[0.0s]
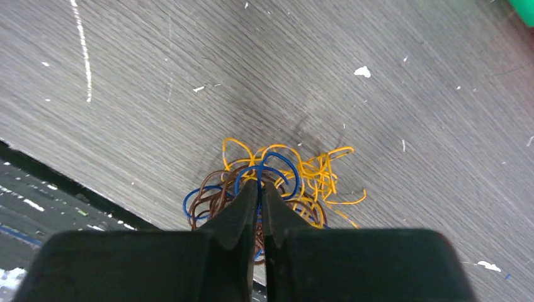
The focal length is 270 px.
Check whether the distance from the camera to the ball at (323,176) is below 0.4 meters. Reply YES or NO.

YES

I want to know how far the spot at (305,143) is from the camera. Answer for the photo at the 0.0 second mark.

0.195 meters

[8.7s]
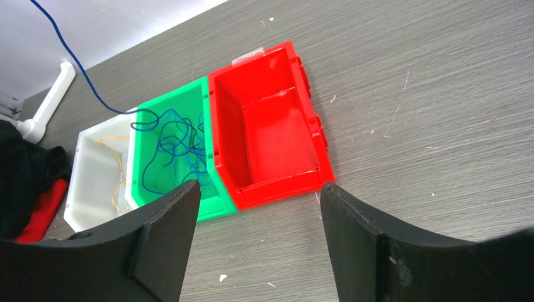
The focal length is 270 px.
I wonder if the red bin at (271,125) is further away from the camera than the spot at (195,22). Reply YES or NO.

NO

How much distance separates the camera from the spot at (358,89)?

0.362 meters

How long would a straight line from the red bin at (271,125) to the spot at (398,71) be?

0.181 meters

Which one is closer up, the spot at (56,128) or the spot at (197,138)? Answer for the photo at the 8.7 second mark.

the spot at (197,138)

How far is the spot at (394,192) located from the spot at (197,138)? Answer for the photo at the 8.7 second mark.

0.288 meters

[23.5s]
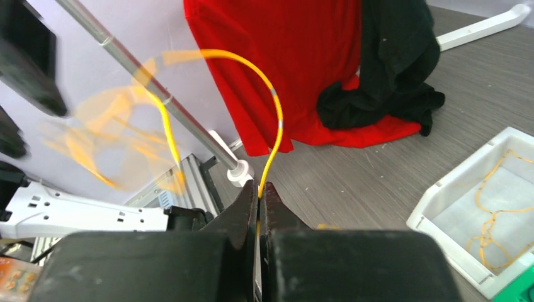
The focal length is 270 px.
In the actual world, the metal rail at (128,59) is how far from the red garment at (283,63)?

0.235 meters

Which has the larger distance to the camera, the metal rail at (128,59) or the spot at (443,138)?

the spot at (443,138)

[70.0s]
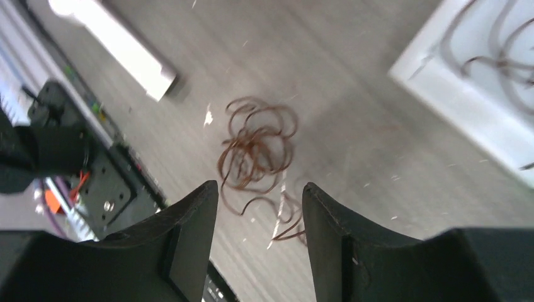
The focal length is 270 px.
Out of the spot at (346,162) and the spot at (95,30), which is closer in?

the spot at (346,162)

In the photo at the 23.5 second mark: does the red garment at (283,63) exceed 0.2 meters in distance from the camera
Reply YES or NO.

YES

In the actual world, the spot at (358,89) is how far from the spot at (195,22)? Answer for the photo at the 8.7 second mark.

0.384 meters

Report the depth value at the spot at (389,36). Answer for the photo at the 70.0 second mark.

0.222 meters

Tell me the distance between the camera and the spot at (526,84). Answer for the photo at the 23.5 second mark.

0.461 meters

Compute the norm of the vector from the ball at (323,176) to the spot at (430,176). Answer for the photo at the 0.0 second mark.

0.086 meters

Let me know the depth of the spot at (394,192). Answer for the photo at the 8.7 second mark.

0.298 meters

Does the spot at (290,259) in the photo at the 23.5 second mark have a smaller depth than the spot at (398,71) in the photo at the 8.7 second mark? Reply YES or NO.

YES

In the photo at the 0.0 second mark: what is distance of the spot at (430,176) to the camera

0.211 meters

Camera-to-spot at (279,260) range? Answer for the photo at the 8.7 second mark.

0.318 meters

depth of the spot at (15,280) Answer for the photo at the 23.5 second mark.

0.585 meters

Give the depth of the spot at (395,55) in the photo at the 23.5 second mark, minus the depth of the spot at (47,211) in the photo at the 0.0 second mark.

0.078 meters

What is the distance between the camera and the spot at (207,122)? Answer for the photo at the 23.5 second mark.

0.723 meters

